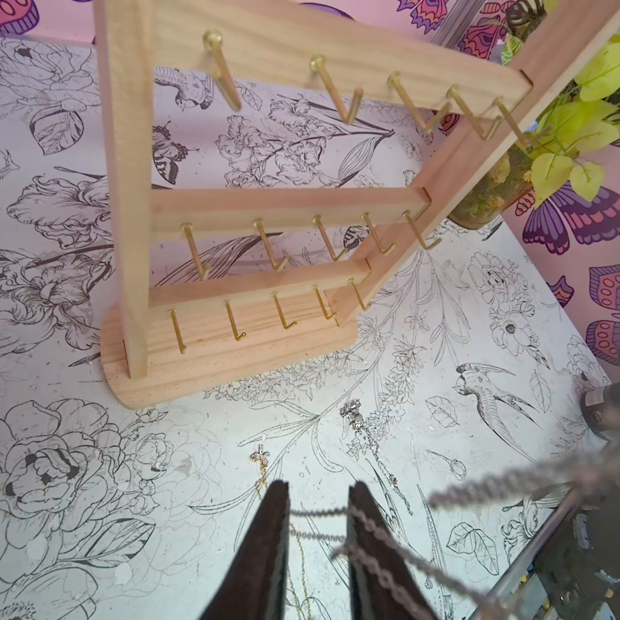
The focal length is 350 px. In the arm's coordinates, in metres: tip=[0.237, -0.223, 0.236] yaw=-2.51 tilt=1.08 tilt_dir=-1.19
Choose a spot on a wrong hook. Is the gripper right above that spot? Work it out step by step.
Wrong hook: at (332, 91)
Spot straight below the gripper: (202, 523)
Gap right in the image ≈ -0.010 m, after correcting for the viewing angle (in raw pixels, the point is right of the landing spot)
Gap up in the image ≈ 0.123 m
Image right, in the arm's axes = (cos(yaw), sin(yaw)) = (cos(-2.51), sin(-2.51)) = (-0.807, -0.590)
Image up, in the arm's axes = (-sin(yaw), cos(yaw)) = (0.590, -0.807)
Move = gap right × image right + gap up × image up = -0.010 × (-0.807, -0.590) + 0.123 × (0.590, -0.807) = (0.081, -0.093) m
Goal = tip + move = (0.237, -0.223) + (0.081, -0.093) = (0.318, -0.316) m
Length of the move = √(0.081² + (-0.093)²) = 0.123 m
Lined up (within 0.02 m)? 0.123 ≥ 0.02, so no
